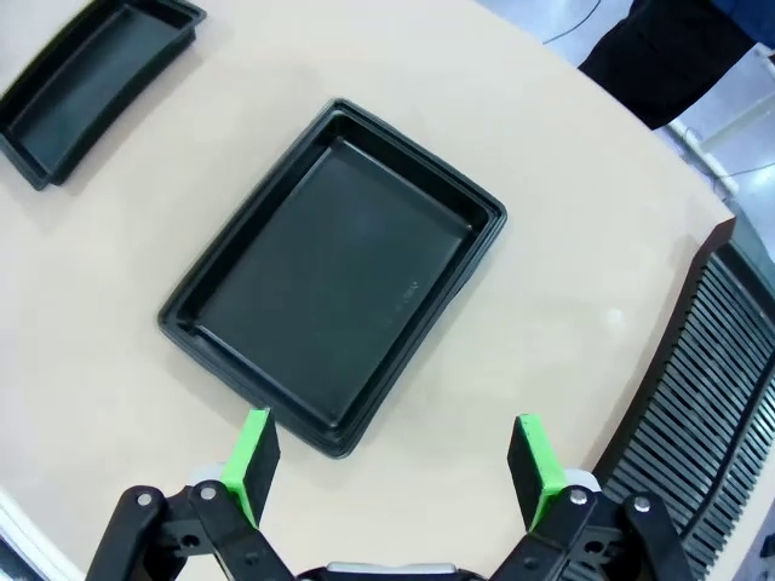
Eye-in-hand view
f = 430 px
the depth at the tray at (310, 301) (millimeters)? 273 mm
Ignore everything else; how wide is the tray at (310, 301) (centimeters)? 13.3 cm
